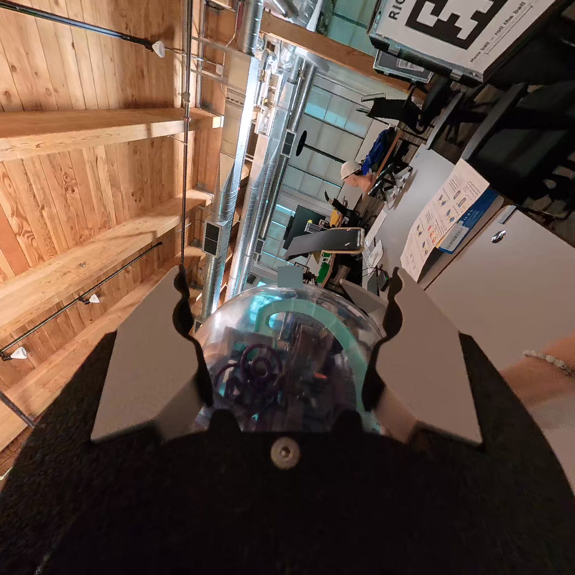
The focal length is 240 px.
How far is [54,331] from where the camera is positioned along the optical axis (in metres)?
2.810

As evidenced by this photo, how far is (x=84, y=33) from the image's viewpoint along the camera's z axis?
1.944 m

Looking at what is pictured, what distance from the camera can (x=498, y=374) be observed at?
7.2 centimetres

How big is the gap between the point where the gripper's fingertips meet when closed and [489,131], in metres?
0.986

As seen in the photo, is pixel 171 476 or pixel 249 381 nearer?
pixel 171 476

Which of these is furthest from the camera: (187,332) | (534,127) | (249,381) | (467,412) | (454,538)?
(534,127)

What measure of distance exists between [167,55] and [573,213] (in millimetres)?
3909

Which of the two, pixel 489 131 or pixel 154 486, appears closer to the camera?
pixel 154 486

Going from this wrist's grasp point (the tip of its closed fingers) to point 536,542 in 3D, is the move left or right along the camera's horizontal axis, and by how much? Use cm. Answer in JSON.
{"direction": "right", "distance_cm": 4.3}

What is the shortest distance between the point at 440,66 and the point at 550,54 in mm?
400

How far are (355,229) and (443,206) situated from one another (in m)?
0.754

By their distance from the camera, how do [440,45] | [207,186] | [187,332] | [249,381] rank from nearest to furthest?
1. [187,332]
2. [249,381]
3. [440,45]
4. [207,186]

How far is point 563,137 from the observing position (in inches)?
30.00

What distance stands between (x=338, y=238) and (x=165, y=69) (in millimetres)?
3141

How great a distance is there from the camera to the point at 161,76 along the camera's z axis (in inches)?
110.55

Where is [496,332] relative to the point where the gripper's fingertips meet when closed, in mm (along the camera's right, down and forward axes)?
(419, 105, 330)

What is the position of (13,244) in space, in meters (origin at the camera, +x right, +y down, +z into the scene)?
(-2.348, -0.368, 2.066)

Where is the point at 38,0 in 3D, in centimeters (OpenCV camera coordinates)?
(-168.6, -194.3, 163.1)

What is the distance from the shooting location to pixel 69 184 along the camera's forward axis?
2309 millimetres

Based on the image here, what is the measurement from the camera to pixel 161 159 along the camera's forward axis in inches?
132.13

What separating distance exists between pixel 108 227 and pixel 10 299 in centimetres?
126.8

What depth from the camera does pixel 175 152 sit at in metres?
3.556

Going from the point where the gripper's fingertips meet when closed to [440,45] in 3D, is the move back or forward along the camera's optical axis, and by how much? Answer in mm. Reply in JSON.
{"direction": "forward", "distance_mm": 397}

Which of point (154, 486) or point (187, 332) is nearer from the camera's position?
point (154, 486)

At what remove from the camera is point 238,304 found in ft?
0.555

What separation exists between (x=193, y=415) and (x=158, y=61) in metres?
3.920

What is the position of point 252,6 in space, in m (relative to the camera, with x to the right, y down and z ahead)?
(-0.385, -3.082, 2.642)
